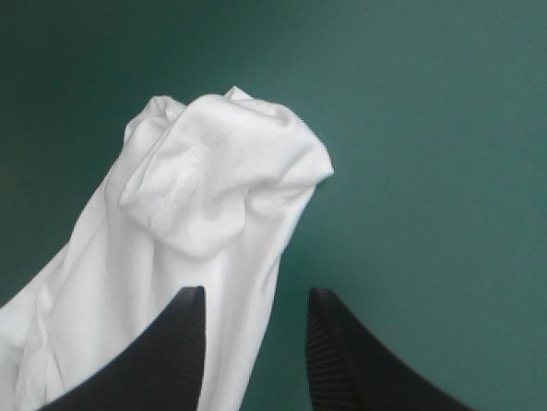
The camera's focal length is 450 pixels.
sideways move to the white cloth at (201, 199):
2.5cm left.
forward end effector travel left to the white cloth:
10.2cm.
